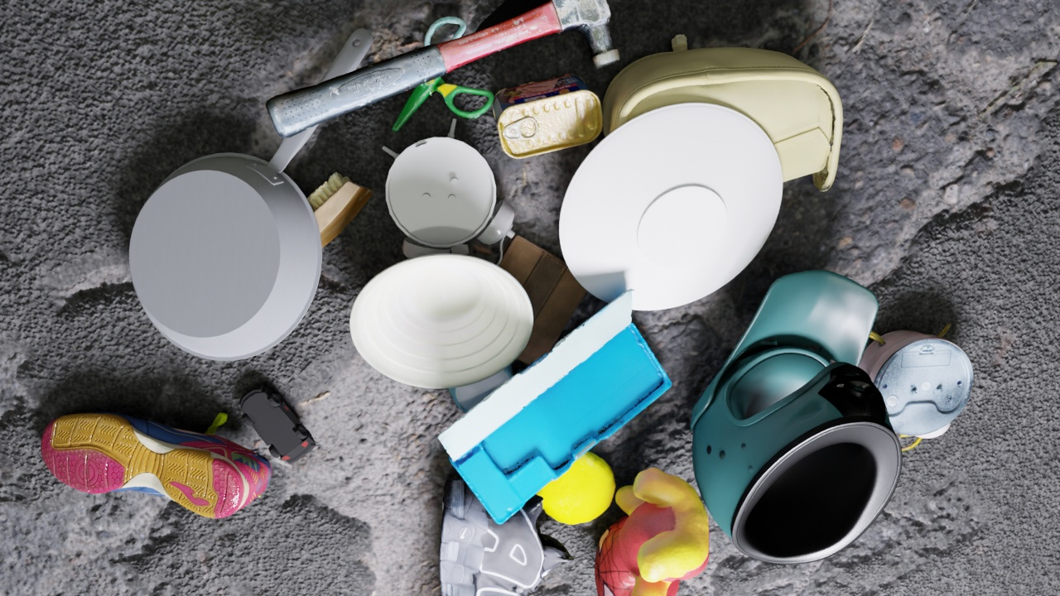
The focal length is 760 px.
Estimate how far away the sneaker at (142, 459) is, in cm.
79.9
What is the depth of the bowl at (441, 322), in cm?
75.4
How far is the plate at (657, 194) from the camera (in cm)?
73.9
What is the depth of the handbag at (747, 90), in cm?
75.9
